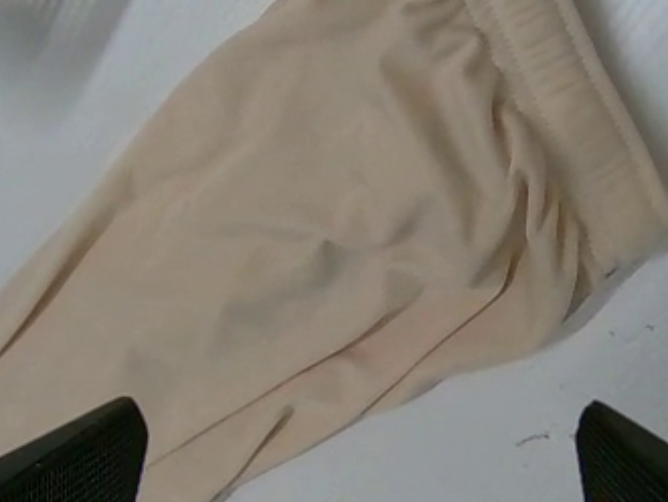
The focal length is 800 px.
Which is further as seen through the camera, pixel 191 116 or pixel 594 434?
pixel 191 116

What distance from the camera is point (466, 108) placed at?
268mm

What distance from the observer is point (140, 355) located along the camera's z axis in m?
0.397

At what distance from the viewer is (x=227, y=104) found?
35.6cm

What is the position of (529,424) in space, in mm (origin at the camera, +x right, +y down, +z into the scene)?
(82, 73, 324)

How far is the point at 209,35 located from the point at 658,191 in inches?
8.13

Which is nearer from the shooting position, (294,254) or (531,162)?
(531,162)

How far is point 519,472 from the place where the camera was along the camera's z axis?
1.083ft

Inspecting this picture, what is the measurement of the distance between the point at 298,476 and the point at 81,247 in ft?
0.534

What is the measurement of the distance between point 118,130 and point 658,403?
10.97 inches

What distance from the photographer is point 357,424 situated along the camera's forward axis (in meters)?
0.365

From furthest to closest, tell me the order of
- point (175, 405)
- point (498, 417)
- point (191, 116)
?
point (175, 405) → point (191, 116) → point (498, 417)

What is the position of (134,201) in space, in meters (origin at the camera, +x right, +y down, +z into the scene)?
(-0.097, -0.023, 0.400)

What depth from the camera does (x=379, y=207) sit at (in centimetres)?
30.0

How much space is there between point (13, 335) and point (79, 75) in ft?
0.509

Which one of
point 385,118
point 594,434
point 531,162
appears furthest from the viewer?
point 385,118

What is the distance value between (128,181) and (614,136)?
23.6 centimetres

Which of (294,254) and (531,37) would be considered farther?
(294,254)

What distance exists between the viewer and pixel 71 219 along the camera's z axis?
1.383 feet

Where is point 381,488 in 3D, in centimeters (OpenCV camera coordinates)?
(2.2, 11.2, 36.6)

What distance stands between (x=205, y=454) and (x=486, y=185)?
0.214 meters

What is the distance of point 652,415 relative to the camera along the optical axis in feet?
0.979

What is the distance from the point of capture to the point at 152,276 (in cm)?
38.5
